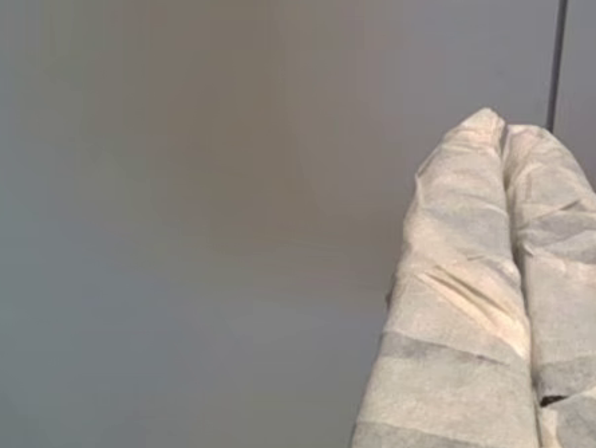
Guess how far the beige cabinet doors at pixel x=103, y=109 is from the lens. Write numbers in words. fifty-six centimetres
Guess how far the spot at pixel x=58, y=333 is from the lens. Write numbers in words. seventy-four centimetres
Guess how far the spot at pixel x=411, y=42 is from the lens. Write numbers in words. fifty centimetres
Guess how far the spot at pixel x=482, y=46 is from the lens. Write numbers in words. forty-nine centimetres
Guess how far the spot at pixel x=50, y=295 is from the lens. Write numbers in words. seventy centimetres
